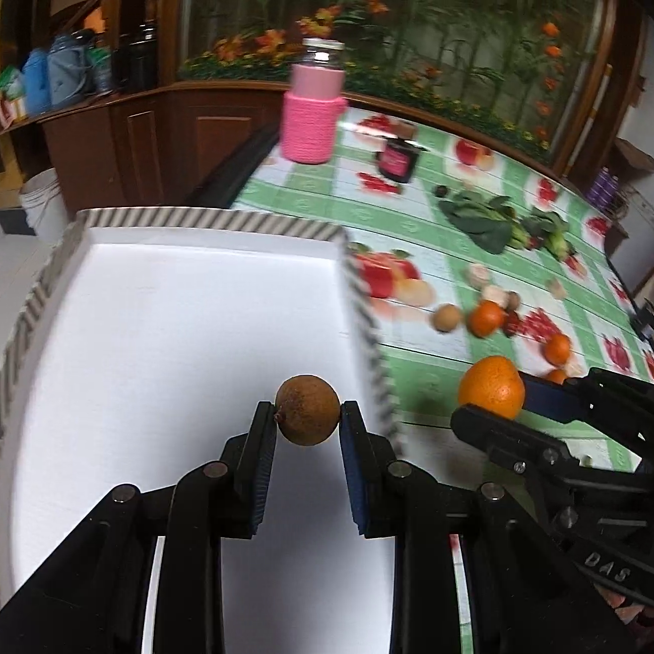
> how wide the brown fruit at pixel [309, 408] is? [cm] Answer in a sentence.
For the brown fruit at pixel [309, 408], the width is 2.3 centimeters.
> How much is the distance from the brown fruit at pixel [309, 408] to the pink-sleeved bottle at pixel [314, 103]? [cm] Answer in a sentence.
Going straight from the brown fruit at pixel [309, 408] to the pink-sleeved bottle at pixel [314, 103] covers 37.8 centimeters.
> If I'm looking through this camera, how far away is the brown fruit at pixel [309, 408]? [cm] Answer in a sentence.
From the viewpoint of this photo, the brown fruit at pixel [309, 408] is 11.0 centimeters away.
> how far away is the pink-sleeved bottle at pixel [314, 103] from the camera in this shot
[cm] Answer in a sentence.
Measured from the camera, the pink-sleeved bottle at pixel [314, 103] is 31.8 centimeters away.
